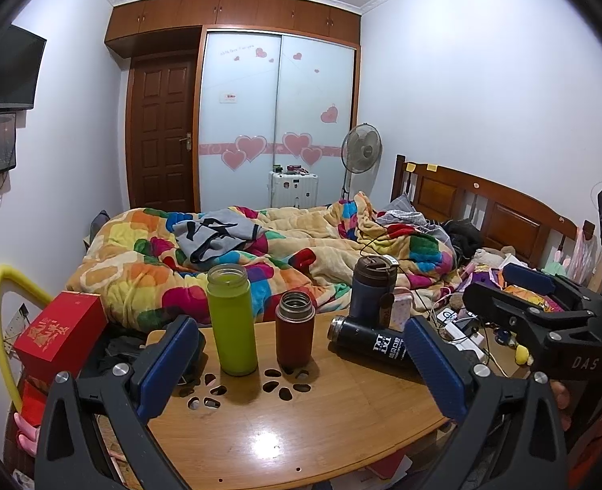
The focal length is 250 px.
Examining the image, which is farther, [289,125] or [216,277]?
[289,125]

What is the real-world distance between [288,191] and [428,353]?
1881 millimetres

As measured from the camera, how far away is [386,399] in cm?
31.6

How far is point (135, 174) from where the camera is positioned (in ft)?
7.392

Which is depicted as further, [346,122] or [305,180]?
[346,122]

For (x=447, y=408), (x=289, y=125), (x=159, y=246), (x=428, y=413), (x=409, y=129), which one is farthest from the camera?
(x=289, y=125)

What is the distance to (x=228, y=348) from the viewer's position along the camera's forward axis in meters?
0.328

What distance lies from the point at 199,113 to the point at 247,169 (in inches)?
27.60

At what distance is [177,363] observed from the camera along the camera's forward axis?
0.084m

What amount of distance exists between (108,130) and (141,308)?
235.7cm

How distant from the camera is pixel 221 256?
0.821 m

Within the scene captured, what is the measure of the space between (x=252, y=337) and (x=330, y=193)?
2266 millimetres

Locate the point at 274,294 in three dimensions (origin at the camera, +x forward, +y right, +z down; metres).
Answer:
(0.679, -0.075, 0.139)

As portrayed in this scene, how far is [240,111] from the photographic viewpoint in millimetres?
1931

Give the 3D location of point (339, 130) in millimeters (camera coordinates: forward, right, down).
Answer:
(2266, 387, -1144)

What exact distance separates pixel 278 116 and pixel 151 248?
170.3cm

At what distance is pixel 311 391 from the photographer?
0.335 m

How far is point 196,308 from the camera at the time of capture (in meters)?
0.586

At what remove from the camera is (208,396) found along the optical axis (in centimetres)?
30.6

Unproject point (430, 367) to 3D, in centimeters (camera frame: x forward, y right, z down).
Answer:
(8.1, 5.3, 4.9)

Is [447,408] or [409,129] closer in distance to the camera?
[447,408]

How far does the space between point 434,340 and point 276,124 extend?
91.08 inches

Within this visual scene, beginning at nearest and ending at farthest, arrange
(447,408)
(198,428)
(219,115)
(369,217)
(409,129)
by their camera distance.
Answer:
(447,408) → (198,428) → (369,217) → (409,129) → (219,115)
